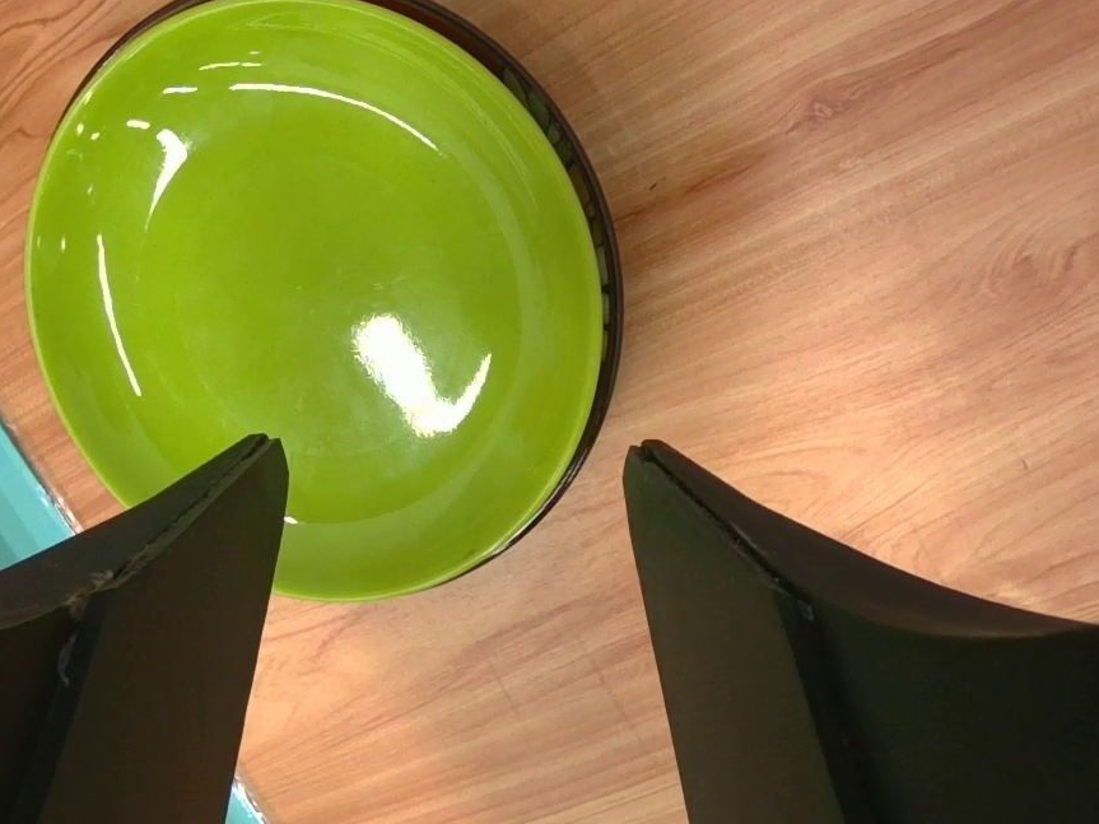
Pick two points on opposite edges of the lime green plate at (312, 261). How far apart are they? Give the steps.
Actual size ≈ 14.5 cm
Edge pixels: (52, 140), (580, 437)
Size in pixels = √((580 - 52)² + (437 - 140)²) = 606 px
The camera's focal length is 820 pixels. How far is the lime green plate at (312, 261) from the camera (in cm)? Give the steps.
Depth = focal length × actual size / size in pixels = 820 × 14.5 / 606 = 19.6 cm
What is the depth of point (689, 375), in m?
0.204
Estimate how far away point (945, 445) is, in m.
0.194
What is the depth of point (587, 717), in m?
0.236
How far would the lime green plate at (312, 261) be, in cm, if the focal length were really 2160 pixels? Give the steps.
Depth = focal length × actual size / size in pixels = 2160 × 14.5 / 606 = 51.7 cm
